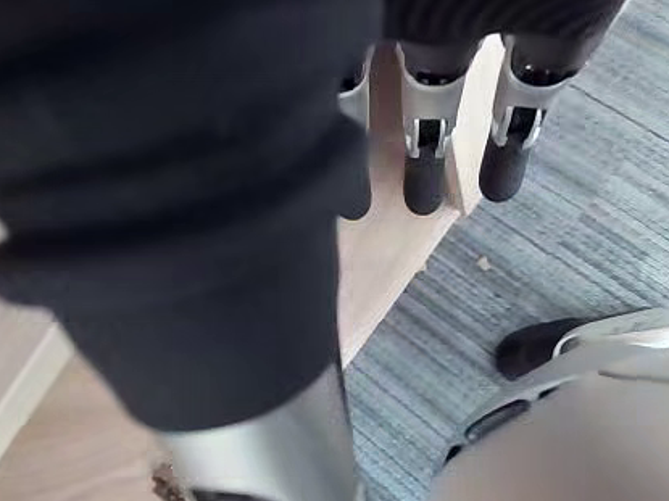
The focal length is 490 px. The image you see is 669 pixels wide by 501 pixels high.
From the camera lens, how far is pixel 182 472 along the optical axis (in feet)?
0.189

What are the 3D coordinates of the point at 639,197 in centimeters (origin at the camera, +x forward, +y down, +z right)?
(56.0, -6.1, 35.2)

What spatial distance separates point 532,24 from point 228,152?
71mm

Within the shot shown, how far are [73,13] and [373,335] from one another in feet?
1.975

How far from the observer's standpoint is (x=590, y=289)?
1.824ft

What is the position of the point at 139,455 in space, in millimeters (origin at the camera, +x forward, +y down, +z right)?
(477, 204, -195)

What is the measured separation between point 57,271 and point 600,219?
624 millimetres

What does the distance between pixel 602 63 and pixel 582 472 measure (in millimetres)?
637

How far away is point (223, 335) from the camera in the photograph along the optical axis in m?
0.047

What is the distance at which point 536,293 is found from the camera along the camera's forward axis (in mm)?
574

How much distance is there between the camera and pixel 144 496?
0.433m

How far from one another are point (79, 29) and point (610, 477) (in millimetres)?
104

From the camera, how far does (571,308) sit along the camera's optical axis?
0.558 m

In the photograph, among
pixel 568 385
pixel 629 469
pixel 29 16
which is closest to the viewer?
pixel 29 16

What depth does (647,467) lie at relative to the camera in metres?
0.085

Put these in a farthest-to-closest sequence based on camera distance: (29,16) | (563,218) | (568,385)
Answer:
1. (563,218)
2. (568,385)
3. (29,16)

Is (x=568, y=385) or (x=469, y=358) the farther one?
(x=469, y=358)

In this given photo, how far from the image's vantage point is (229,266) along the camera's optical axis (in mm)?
45

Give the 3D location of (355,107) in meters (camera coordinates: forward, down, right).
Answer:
(0.163, -0.045, 0.007)

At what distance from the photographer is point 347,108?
0.528ft

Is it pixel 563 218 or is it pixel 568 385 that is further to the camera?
pixel 563 218

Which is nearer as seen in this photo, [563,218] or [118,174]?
[118,174]

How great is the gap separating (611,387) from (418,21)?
88 mm
